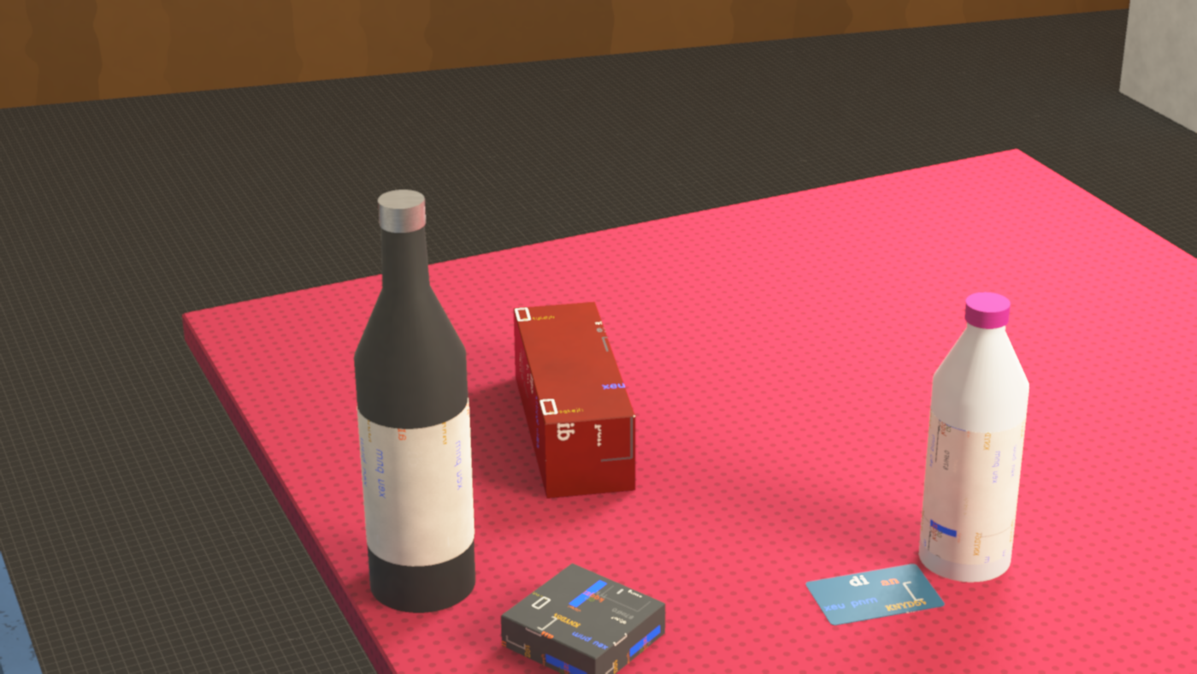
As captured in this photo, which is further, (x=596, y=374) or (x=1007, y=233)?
(x=1007, y=233)

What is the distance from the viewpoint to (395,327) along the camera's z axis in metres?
1.348

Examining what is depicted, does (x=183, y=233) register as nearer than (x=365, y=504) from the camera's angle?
No

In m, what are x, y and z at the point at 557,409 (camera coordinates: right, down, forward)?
(-0.031, 0.055, 1.554)

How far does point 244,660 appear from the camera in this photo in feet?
9.357

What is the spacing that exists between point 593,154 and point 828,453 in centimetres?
285.9

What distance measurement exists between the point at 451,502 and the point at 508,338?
409 millimetres

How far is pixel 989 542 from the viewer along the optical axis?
1452mm

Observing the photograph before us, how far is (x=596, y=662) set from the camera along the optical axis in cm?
134.8

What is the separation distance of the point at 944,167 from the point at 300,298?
695 mm

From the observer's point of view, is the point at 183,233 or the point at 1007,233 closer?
the point at 1007,233

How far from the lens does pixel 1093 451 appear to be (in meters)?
1.624

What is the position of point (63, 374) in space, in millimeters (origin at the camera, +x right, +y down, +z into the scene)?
(-937, 65, 3582)

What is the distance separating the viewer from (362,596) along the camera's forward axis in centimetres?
145.6

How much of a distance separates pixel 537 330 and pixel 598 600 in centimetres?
32.7

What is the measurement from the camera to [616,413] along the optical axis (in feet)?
5.078

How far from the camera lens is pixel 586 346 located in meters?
1.642
